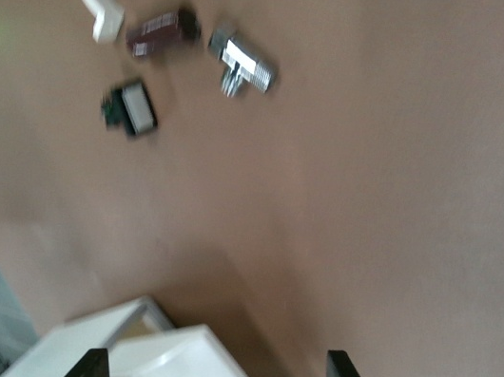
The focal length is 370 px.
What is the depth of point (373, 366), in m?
0.416
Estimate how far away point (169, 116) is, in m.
0.369
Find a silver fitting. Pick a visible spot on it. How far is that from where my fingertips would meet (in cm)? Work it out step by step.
Where the fingertips would meet: pixel (217, 370), depth ≈ 16.4 cm
Silver fitting: pixel (228, 47), depth ≈ 28.4 cm
Ahead = object depth − fingertip depth = 28.4 − 16.4 = 12.0 cm
Right of the fingertips ≈ 0.1 cm
Down from the fingertips ≈ -20.5 cm
Total distance = √(ahead² + right² + down²) = √(12.0² + 0.1² + (-20.5)²) = 23.8 cm
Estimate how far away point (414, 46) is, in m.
0.244
